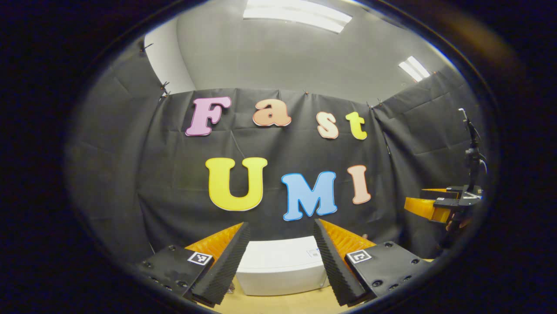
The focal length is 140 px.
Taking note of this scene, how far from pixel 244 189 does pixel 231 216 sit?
18.4 cm

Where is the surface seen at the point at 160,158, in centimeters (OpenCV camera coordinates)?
(-72.5, -1.3, 63.2)

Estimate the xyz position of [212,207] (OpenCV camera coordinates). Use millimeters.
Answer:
(-349, 283, 638)

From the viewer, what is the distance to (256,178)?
0.75m

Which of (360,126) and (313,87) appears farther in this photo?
(313,87)

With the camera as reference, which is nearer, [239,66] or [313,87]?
[239,66]

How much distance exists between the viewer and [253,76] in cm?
197.3

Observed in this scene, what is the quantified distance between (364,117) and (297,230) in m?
1.26

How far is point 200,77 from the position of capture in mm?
1820

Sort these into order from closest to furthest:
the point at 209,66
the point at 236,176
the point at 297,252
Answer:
1. the point at 297,252
2. the point at 236,176
3. the point at 209,66

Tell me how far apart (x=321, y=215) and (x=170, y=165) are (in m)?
0.98

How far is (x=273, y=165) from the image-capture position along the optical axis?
2.669ft

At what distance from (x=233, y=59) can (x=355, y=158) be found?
2.28 m

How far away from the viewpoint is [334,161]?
90.1cm

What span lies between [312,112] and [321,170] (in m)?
0.52

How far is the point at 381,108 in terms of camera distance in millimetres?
1044

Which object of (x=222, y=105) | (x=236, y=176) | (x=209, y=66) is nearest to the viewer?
(x=236, y=176)

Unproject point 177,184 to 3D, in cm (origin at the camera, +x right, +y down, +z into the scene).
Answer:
(-56.4, 15.4, 62.3)

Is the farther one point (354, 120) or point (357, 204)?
point (354, 120)

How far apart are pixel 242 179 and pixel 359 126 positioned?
1.07 meters

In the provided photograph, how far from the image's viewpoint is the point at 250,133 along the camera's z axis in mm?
847

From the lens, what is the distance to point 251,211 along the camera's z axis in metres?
0.69

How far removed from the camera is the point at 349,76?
5.758ft
